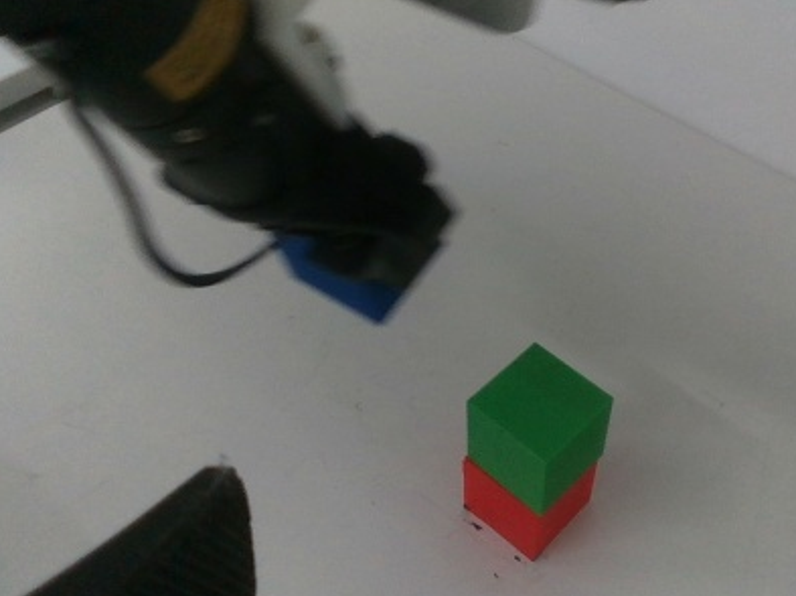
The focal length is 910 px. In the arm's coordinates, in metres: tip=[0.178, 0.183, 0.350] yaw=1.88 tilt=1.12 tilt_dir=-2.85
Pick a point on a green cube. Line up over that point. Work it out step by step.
Green cube: at (537, 412)
Going straight down, the gripper lands: below the picture
Offset right in the picture ~ 0.027 m
Offset up in the picture ~ 0.192 m
Picture right, in the arm's axes = (cos(yaw), sin(yaw)) = (cos(1.88), sin(1.88)) = (-0.304, 0.953)
Picture up, in the arm's axes = (-sin(yaw), cos(yaw)) = (-0.953, -0.304)
Move = offset right * picture right + offset up * picture up = 0.027 * (-0.304, 0.953) + 0.192 * (-0.953, -0.304) = (-0.191, -0.033) m
Goal = tip + move = (0.178, 0.183) + (-0.191, -0.033) = (-0.013, 0.150) m
Distance to move = sqrt((-0.191)**2 + (-0.033)**2) = 0.194 m
Lined up before moving (within 0.02 m)? 0.194 >= 0.02, so no
